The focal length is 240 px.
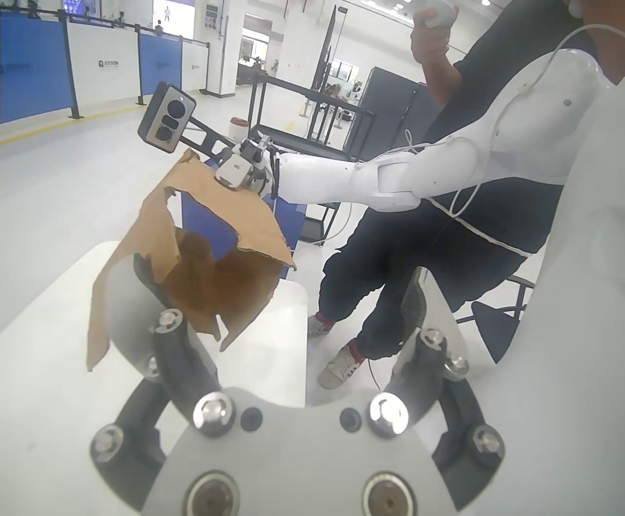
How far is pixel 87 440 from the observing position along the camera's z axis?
0.32 m

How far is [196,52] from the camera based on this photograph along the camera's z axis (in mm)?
4641

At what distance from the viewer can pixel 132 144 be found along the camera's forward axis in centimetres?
263.0

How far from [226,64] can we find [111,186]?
5065 millimetres

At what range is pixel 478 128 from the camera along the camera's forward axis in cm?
28.9

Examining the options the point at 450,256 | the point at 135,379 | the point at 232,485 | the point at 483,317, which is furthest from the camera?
the point at 483,317

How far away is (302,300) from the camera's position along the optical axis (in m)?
0.67

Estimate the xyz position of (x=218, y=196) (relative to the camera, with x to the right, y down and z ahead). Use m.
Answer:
(-0.061, -0.044, 0.168)

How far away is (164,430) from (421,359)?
463 millimetres

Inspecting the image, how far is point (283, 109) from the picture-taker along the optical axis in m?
5.41

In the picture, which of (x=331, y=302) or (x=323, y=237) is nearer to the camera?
(x=331, y=302)

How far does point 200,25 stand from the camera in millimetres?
4672

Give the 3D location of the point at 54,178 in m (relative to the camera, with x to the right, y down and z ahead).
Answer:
(-2.087, -0.668, 1.801)

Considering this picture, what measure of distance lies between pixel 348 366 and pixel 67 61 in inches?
169.29

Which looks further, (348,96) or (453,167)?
(348,96)

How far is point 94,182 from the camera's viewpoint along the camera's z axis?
6.239 ft

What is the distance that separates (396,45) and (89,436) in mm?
7171

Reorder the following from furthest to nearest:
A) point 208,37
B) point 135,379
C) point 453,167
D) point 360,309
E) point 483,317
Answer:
point 208,37, point 360,309, point 483,317, point 135,379, point 453,167

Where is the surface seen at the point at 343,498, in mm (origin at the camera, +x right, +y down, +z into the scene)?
(8, 48, 43)

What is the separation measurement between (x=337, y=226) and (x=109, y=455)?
8.315 feet

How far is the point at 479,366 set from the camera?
1.55 meters

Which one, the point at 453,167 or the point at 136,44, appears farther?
the point at 136,44

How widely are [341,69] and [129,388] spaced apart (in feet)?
21.57
